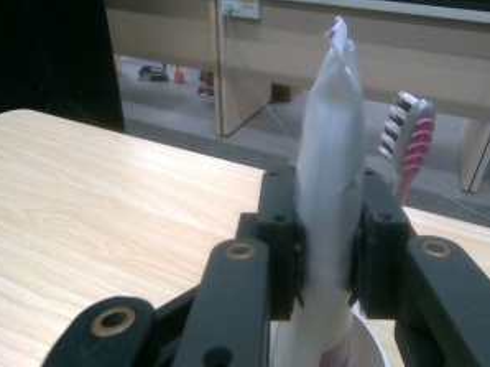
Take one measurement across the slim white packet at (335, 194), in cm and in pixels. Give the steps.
True span ≈ 1.5 cm
Opposite edges: (296, 190), (361, 197)
Span in the image = √((361 - 296)² + (197 - 190)²) = 65 px
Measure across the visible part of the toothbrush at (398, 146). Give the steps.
True span ≈ 1.7 cm
Opposite edges: (382, 140), (424, 157)
Span in the image = √((424 - 382)² + (157 - 140)²) = 45 px
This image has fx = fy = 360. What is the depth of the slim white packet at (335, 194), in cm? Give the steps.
Distance from the camera = focal length × true span / span in the image = 360 × 1.5 / 65 = 8.3 cm
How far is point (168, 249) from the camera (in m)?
0.304
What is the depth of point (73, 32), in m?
1.197
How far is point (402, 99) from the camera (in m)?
0.128
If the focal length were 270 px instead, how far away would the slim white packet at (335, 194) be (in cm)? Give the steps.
Distance from the camera = focal length × true span / span in the image = 270 × 1.5 / 65 = 6.2 cm
